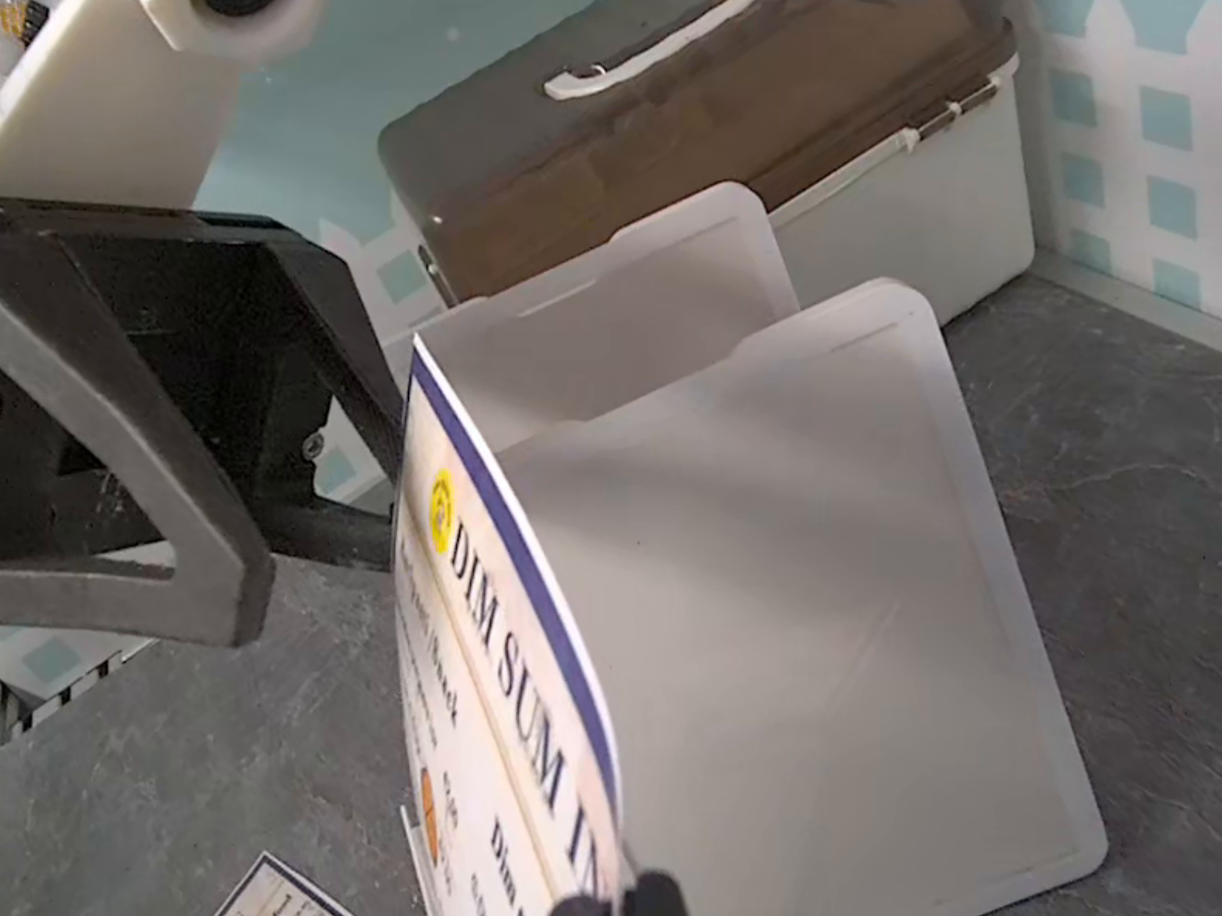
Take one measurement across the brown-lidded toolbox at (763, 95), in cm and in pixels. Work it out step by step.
Real size ≈ 30.8 cm
Opposite edges: (455, 85), (1012, 104)
Apparent size = √((1012 − 455)² + (104 − 85)²) = 557 px
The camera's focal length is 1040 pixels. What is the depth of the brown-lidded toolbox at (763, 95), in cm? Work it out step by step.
Depth = focal length × real size / apparent size = 1040 × 30.8 / 557 = 57.5 cm
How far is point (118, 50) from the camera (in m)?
0.197
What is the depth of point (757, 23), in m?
0.513
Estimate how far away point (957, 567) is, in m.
0.334
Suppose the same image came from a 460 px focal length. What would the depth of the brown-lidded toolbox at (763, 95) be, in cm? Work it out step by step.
Depth = focal length × real size / apparent size = 460 × 30.8 / 557 = 25.4 cm
